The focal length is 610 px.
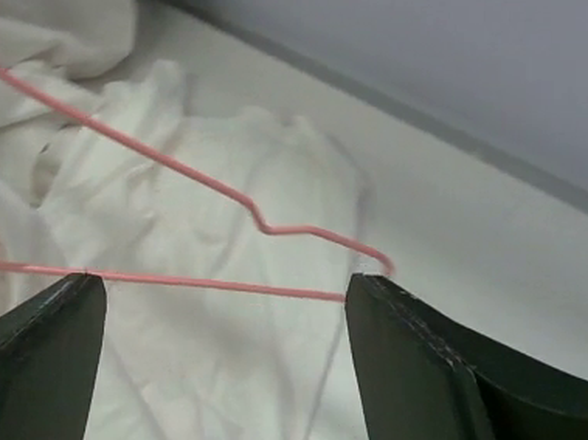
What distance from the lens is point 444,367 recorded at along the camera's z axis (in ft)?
0.291

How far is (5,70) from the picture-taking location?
588mm

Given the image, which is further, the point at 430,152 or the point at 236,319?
the point at 430,152

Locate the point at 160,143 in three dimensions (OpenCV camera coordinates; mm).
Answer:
(-143, -82, 642)

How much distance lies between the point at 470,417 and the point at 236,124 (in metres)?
0.592

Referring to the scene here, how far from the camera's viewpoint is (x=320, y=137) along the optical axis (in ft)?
2.061

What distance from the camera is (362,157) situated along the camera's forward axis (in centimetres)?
62.0

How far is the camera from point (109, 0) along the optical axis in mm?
672

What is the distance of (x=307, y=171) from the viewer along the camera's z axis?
60.6 cm

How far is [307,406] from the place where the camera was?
46.8 cm

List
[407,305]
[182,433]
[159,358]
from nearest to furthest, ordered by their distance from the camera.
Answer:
[407,305] < [182,433] < [159,358]

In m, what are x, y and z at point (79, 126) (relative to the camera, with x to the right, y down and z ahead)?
(-0.225, -0.099, 0.620)

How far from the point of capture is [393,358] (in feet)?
0.371

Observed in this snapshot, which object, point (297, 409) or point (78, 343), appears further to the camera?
point (297, 409)

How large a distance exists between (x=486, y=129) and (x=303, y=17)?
0.786 ft

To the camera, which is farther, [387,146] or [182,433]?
[387,146]

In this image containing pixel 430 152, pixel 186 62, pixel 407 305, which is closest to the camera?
pixel 407 305

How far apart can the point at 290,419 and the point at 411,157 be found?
286 millimetres

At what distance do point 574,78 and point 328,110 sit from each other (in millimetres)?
237

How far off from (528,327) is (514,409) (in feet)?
1.532

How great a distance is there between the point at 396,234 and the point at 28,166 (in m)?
0.358

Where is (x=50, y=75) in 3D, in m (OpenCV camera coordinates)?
(-0.257, -0.154, 0.618)

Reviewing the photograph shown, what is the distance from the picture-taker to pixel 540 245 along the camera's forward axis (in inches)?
21.60
